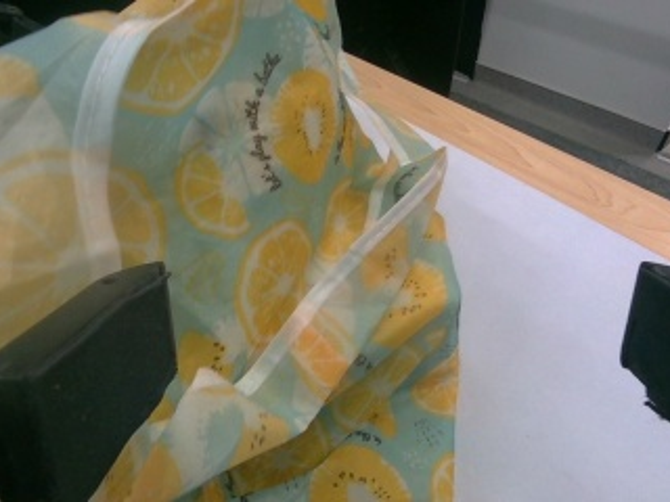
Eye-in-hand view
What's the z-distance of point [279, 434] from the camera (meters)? The camera is 0.153 m from point [279, 434].
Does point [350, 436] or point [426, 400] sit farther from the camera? Point [426, 400].
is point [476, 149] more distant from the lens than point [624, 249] Yes.
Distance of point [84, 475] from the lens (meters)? 0.064 m, roughly.
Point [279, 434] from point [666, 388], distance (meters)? Just about 0.114 m.
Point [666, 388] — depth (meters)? 0.078 m.
